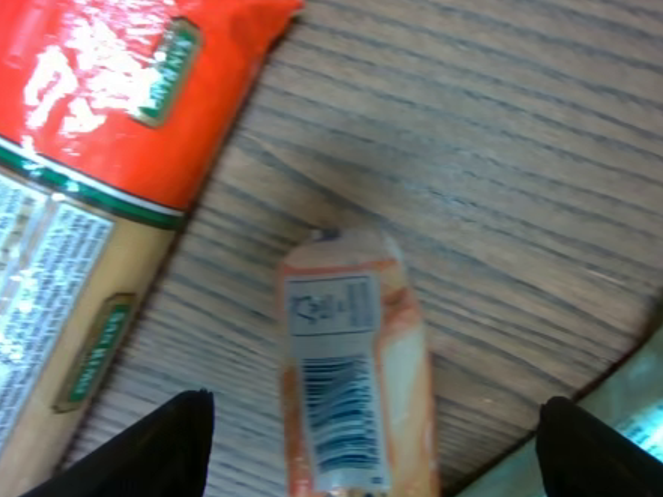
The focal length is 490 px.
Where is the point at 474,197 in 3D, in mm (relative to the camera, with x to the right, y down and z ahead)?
(42, -15, 141)

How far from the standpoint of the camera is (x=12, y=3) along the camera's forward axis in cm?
10.5

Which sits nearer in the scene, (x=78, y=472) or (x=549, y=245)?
(x=78, y=472)

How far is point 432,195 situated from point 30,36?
0.10 metres

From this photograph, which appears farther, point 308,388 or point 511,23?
point 511,23

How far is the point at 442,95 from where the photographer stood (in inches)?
5.48

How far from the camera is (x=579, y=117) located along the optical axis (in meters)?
0.14

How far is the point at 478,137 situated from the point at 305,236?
5.8cm

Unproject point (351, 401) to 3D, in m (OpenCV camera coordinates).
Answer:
(0.004, 0.029, 0.093)

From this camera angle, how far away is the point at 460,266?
14.2 cm

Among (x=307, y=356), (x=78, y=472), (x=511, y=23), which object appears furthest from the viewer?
(x=511, y=23)

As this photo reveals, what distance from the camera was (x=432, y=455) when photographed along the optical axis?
0.328ft

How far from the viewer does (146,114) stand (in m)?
0.11

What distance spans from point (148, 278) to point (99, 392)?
0.138 feet

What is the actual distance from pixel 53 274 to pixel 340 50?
0.306 feet

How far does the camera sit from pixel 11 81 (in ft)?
0.35

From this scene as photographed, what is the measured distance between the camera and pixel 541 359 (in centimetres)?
14.3

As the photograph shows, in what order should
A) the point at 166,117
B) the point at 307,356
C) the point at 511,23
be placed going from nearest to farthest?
the point at 307,356
the point at 166,117
the point at 511,23

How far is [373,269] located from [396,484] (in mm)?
43

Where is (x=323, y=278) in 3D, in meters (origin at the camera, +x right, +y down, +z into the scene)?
(-0.001, 0.006, 0.091)

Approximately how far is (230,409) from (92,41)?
0.334 feet

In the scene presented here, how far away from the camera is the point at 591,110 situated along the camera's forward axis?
5.43 inches
